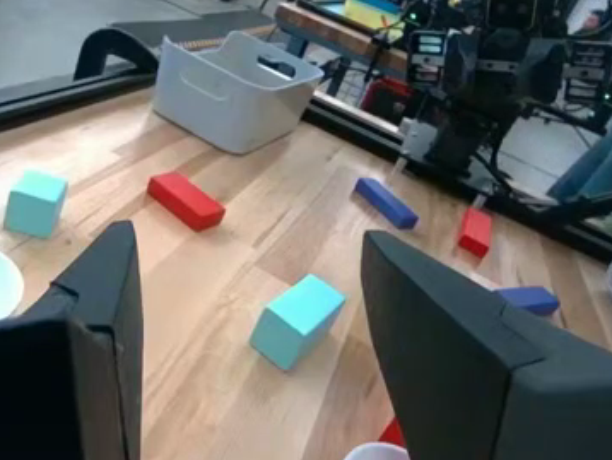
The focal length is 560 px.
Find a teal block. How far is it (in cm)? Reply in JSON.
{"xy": [35, 199], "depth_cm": 34.3}
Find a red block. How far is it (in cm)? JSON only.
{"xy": [171, 190], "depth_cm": 43.7}
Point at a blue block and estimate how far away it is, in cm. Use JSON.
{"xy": [298, 318], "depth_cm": 32.5}
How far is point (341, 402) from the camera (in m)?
0.317
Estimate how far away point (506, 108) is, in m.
0.596
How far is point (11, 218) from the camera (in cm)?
34.7
